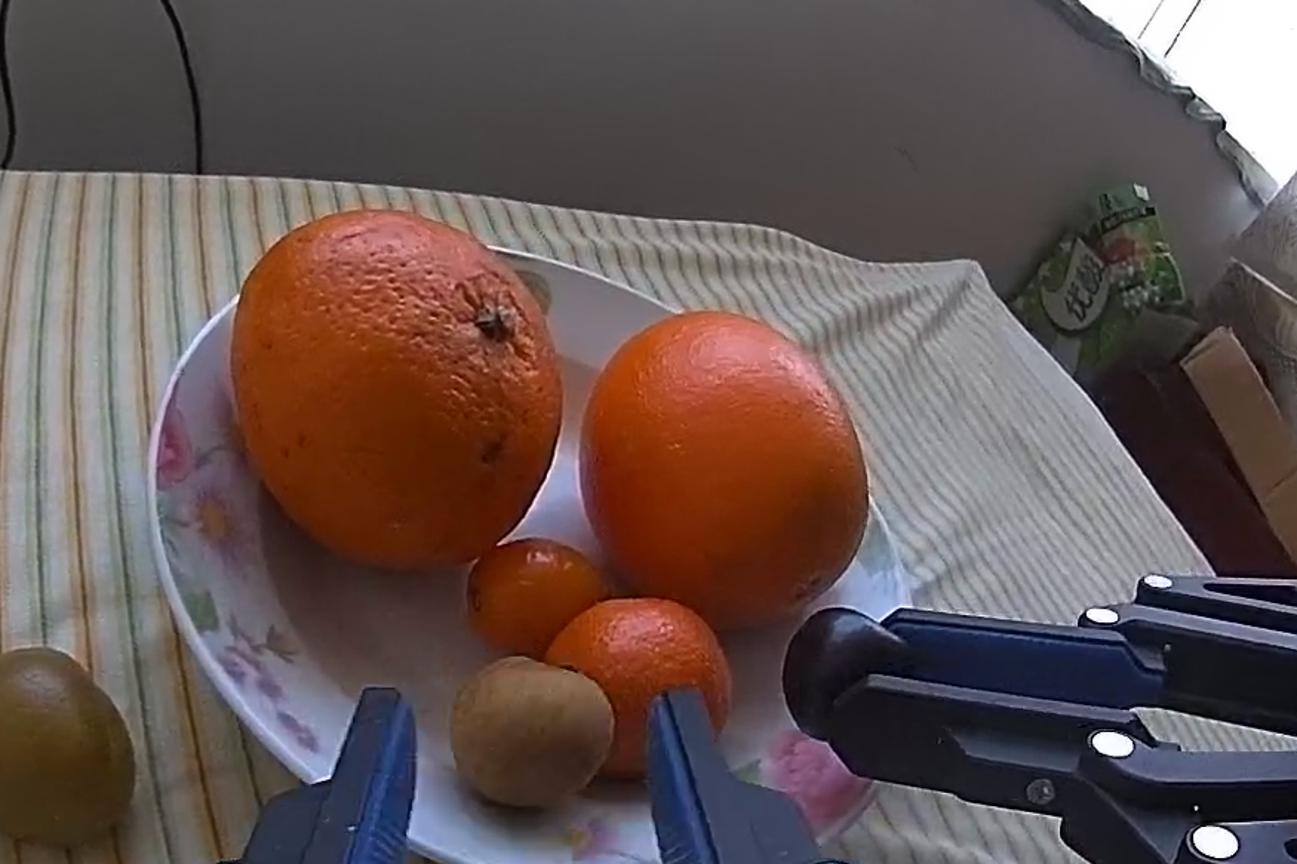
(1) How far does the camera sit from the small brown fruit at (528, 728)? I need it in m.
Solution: approx. 0.142 metres
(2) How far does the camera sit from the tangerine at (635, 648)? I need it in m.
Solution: approx. 0.161 metres
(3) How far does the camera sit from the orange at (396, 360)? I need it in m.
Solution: approx. 0.150 metres
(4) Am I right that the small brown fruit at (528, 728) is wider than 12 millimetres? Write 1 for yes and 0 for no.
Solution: 1
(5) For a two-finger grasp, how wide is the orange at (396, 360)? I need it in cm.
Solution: approx. 6.1 centimetres
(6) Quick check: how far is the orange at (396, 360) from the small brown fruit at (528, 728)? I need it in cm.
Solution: approx. 6.4 centimetres
